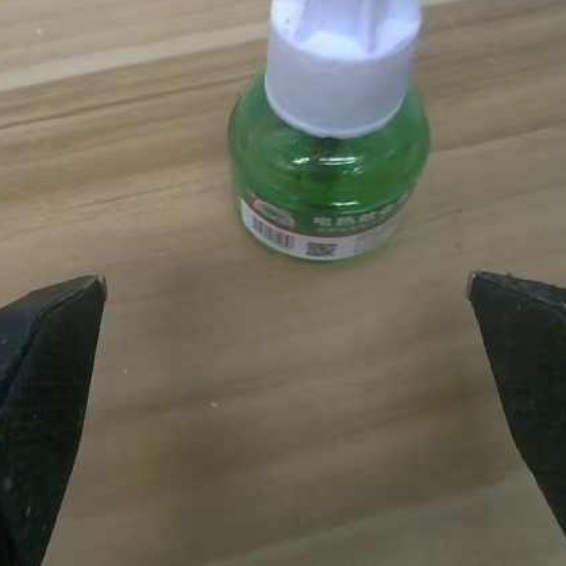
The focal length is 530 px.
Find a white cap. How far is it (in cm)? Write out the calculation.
Location: (337, 85)
Edges: (270, 21), (417, 34)
Span in pixels = √((417 - 270)² + (34 - 21)²) = 148 px
True span ≈ 2.3 cm
Distance from the camera = focal length × true span / span in pixels = 530 × 2.3 / 148 = 8.2 cm
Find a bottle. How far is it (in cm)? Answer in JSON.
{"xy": [328, 129], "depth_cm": 9.8}
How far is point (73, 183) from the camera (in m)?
0.147
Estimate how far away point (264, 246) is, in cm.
13.4
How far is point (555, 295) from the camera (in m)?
0.079
